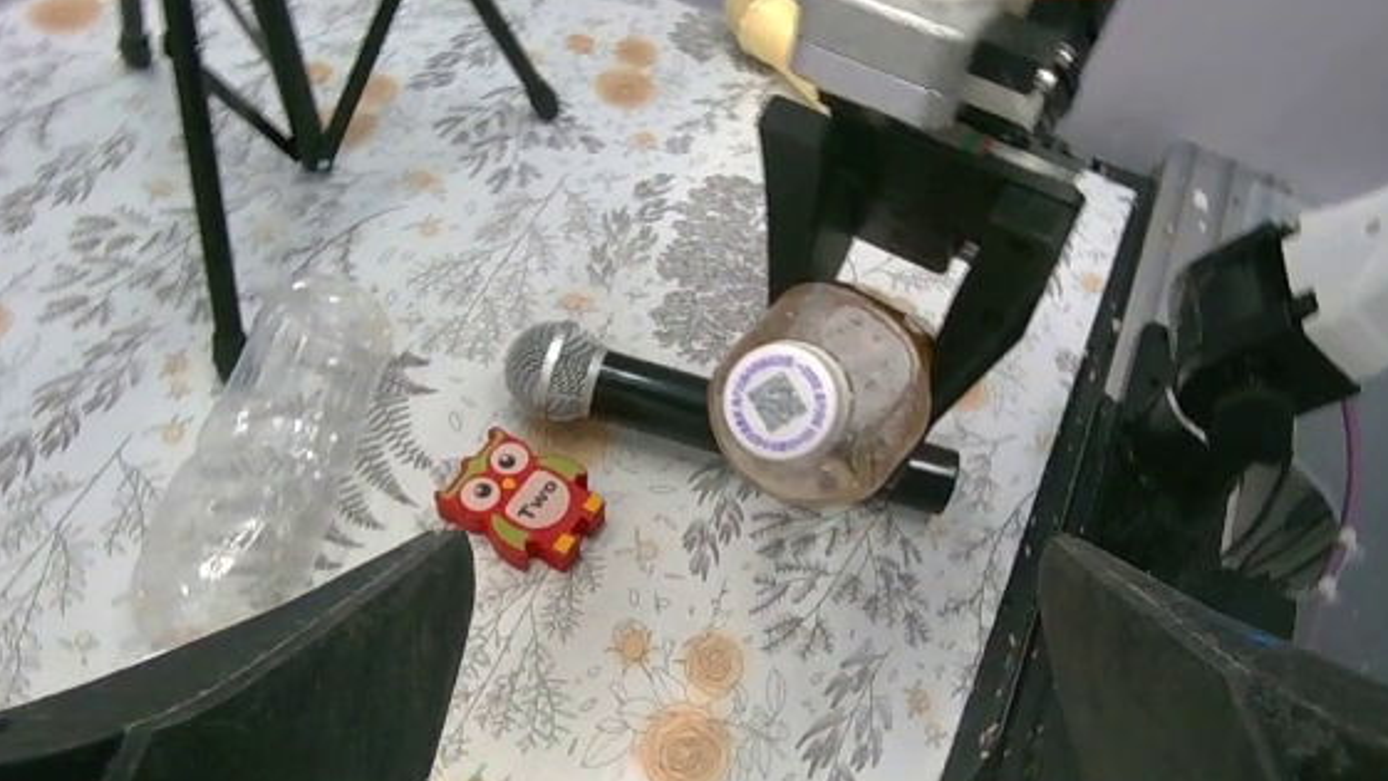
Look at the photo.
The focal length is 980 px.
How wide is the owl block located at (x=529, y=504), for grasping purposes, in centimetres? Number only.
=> 6.7
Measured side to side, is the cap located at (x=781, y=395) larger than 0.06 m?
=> no
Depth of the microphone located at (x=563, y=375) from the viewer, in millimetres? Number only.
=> 468
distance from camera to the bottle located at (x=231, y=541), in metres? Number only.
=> 0.439
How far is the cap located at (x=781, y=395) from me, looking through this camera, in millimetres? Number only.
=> 242
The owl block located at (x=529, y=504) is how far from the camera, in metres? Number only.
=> 0.456
